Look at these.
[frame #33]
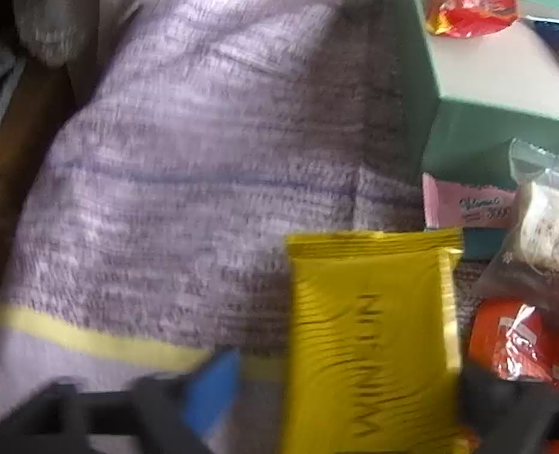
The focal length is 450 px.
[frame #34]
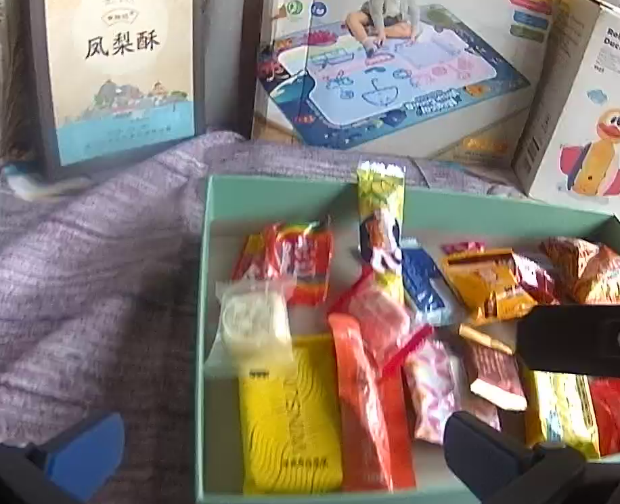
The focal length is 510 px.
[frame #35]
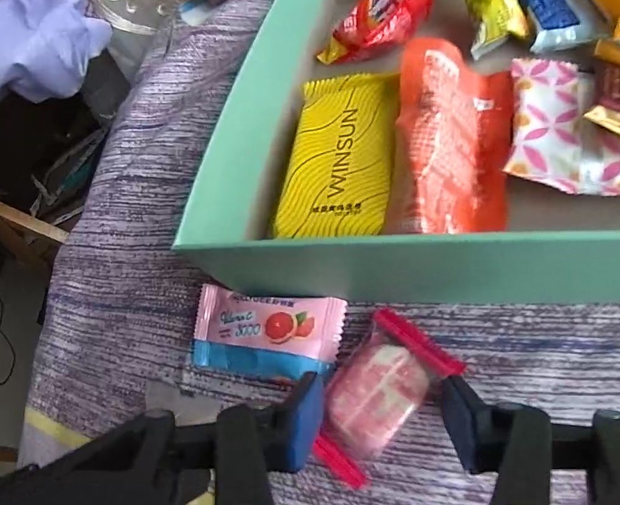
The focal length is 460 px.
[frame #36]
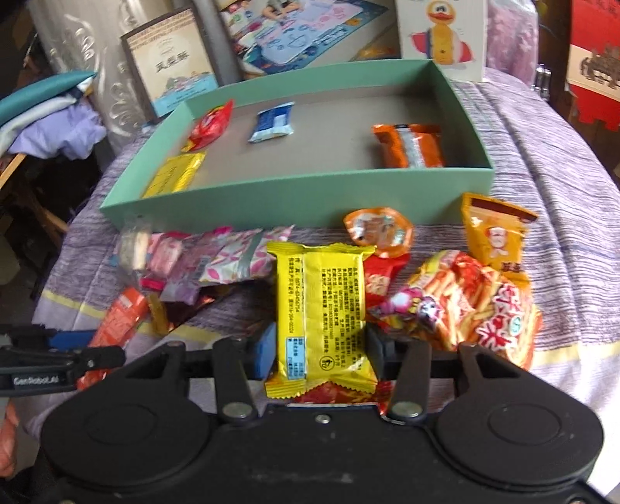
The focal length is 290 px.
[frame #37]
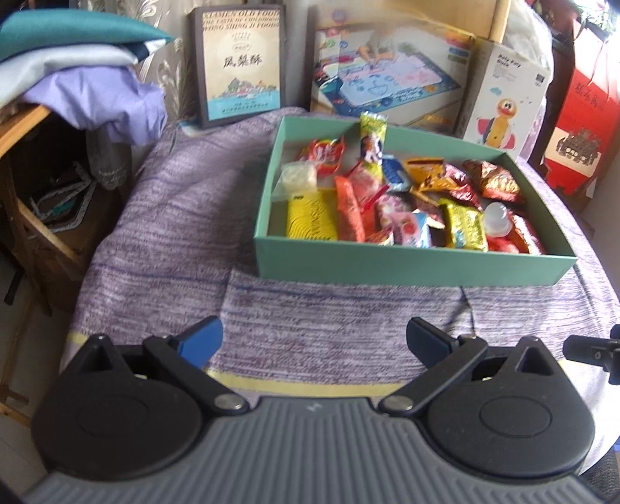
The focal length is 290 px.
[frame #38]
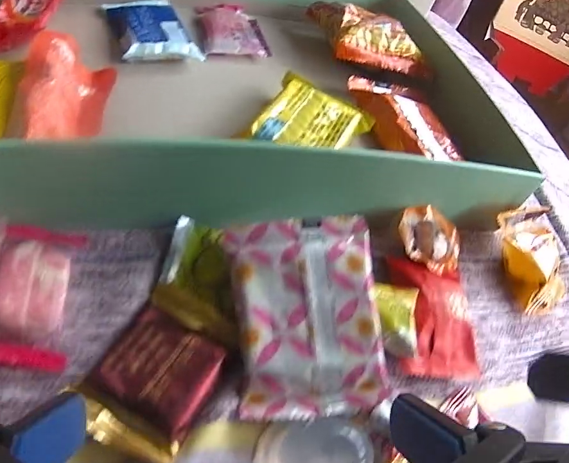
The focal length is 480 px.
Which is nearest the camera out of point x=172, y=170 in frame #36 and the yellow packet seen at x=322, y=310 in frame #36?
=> Closer: the yellow packet seen at x=322, y=310 in frame #36
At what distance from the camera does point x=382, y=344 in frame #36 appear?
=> 10.1 centimetres, roughly.
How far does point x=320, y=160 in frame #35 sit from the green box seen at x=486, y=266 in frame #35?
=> It's about 10.3 centimetres.
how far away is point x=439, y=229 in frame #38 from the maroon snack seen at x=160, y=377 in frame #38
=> Best guess: 17.2 centimetres.
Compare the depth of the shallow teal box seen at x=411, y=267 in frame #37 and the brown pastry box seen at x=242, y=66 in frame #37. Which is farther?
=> The brown pastry box, it's more distant.
